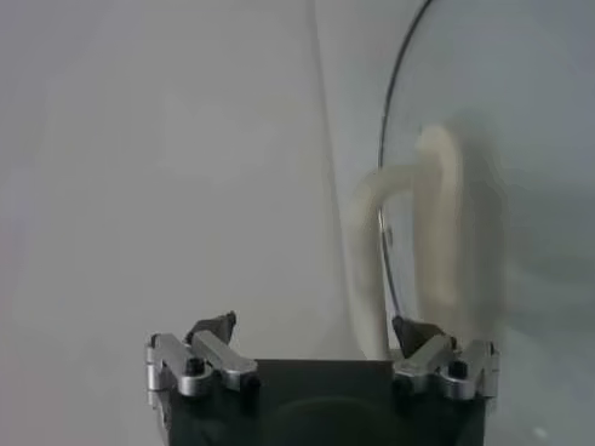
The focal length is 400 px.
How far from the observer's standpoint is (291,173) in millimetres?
507

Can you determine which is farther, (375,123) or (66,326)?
(66,326)

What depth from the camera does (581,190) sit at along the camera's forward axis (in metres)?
0.154

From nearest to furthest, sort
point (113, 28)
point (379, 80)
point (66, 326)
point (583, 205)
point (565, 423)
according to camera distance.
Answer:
point (583, 205)
point (565, 423)
point (379, 80)
point (113, 28)
point (66, 326)

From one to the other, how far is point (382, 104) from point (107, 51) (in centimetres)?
34.4

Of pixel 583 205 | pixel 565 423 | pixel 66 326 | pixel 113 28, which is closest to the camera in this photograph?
pixel 583 205

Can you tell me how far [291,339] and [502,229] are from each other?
388 mm

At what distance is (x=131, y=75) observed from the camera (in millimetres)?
475

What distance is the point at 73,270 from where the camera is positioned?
504 mm

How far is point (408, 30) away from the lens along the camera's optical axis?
262mm

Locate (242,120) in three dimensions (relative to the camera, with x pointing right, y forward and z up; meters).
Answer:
(-0.067, 0.493, 0.125)

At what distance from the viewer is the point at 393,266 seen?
356 millimetres

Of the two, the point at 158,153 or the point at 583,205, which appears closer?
the point at 583,205

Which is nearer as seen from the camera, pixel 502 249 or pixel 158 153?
pixel 502 249

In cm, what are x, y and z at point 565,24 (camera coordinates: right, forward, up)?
(10.0, 14.9, 7.4)

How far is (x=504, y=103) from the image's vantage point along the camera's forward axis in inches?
7.35

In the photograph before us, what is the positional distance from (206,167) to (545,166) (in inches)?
15.63

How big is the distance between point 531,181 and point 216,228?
39.3 cm

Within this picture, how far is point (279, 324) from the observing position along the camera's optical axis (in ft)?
1.763

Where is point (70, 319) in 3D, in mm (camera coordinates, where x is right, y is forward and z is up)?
(-294, 513, -125)

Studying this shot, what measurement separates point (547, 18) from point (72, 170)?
19.57 inches

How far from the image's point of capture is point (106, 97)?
47.6cm

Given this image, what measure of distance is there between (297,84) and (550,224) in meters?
0.377
